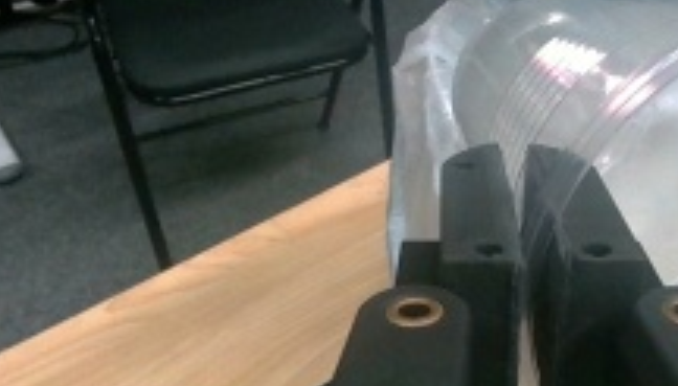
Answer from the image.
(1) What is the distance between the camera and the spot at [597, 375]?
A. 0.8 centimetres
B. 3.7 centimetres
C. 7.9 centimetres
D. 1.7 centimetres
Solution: C
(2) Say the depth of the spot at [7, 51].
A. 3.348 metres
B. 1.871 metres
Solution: B
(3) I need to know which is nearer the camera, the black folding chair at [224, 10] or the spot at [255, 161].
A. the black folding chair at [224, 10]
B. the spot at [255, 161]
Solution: A
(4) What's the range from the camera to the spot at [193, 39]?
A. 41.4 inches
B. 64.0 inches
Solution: A
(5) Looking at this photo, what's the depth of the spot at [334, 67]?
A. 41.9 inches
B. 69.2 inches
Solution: A
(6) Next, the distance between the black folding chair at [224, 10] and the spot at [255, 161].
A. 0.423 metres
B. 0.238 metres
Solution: A
